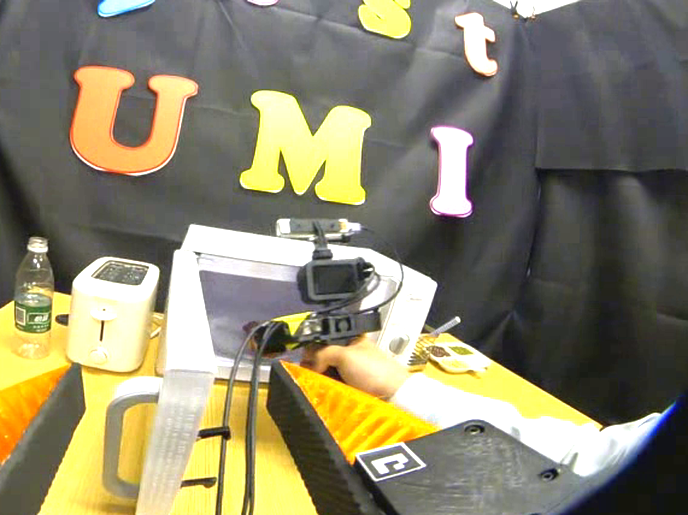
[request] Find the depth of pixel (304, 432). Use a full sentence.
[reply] From the viewpoint of this photo, pixel (304, 432) is 4.7 in away.
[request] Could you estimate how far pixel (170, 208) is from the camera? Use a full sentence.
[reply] Seen from the camera, pixel (170, 208) lies at a depth of 32.3 in.
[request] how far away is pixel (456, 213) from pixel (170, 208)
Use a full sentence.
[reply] A string stretched from pixel (170, 208) to pixel (456, 213) would measure 31.6 in.
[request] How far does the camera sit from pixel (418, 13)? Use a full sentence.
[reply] The photo places pixel (418, 13) at a depth of 39.2 in.
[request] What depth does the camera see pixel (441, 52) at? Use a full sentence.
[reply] In camera coordinates, pixel (441, 52) has a depth of 41.1 in.
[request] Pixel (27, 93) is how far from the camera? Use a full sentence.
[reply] The range from the camera to pixel (27, 93) is 23.2 in.
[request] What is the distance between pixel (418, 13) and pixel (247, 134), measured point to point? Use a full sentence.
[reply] Measured in 3D, the distance from pixel (418, 13) to pixel (247, 134) is 29.4 in.
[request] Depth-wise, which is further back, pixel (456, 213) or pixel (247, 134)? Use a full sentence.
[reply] In this photo, of pixel (456, 213) and pixel (247, 134), the more distant one is pixel (456, 213).
